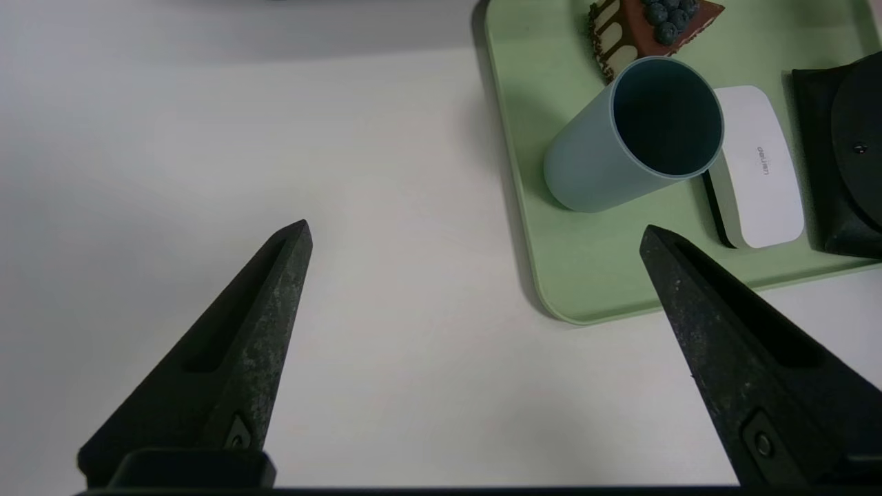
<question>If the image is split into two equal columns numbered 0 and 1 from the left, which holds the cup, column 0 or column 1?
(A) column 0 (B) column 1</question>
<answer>B</answer>
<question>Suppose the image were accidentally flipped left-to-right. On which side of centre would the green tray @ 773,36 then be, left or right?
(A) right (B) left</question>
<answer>B</answer>
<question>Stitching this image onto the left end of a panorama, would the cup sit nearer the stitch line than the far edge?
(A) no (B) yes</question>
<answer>B</answer>
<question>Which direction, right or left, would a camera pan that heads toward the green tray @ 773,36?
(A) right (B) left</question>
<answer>A</answer>
